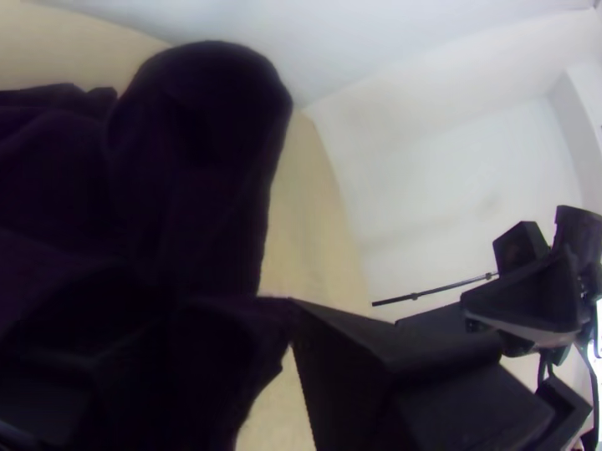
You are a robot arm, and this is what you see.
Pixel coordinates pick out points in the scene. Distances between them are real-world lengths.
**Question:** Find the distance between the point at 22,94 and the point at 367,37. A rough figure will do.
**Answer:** About 68 cm apart.

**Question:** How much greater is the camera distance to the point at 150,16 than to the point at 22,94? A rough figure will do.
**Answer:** It's 24 cm deeper.

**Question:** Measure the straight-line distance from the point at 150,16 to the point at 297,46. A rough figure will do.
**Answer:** The distance is about 32 cm.

